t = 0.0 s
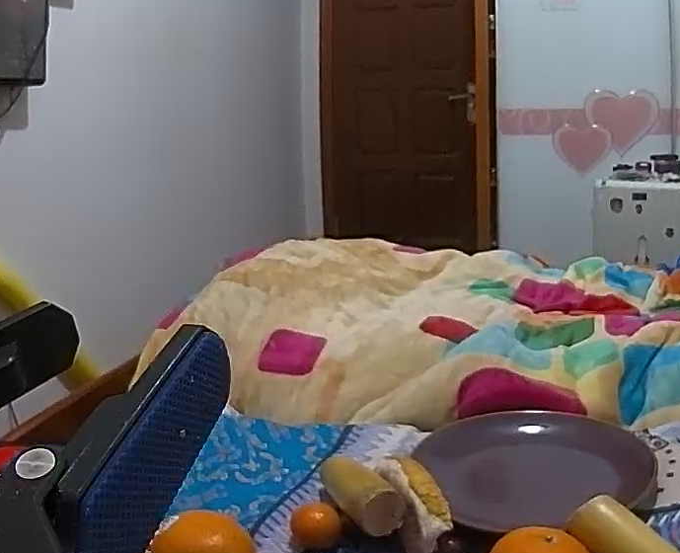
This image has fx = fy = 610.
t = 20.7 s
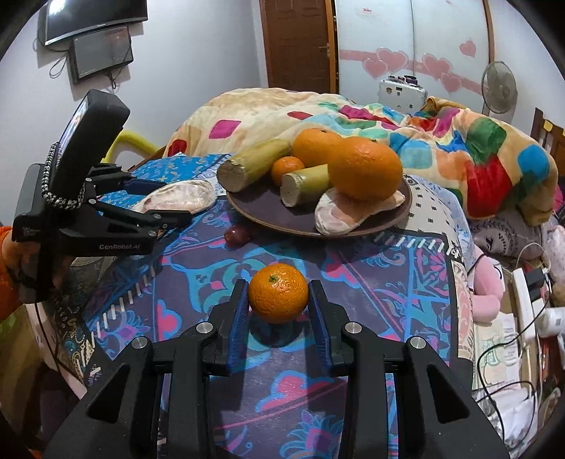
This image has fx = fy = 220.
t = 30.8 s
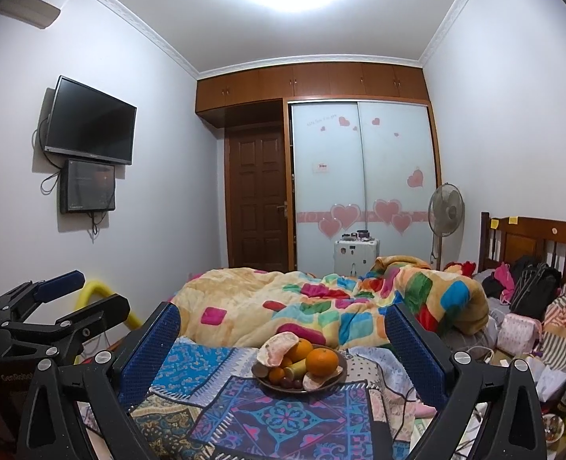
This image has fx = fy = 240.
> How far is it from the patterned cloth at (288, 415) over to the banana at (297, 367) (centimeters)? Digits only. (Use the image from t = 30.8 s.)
11.1
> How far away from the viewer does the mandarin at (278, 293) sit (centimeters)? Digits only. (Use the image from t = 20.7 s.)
10.4
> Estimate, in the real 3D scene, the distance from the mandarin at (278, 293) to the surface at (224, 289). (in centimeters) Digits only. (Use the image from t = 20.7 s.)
5.8
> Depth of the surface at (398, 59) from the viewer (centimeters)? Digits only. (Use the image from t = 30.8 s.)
197.0
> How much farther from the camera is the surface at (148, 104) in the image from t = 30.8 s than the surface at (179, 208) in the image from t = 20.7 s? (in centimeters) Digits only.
140.7
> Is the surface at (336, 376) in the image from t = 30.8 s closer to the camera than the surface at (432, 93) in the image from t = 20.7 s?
Yep.
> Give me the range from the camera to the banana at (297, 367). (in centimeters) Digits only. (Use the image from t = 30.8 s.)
42.4
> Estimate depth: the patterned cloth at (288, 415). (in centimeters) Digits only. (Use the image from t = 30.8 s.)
32.2
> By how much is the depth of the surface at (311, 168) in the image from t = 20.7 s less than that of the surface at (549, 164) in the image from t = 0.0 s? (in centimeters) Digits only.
198.3
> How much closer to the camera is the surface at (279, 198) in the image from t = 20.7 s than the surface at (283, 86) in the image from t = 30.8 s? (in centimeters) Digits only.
202.0
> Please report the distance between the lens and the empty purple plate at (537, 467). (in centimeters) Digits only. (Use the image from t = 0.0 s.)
47.4
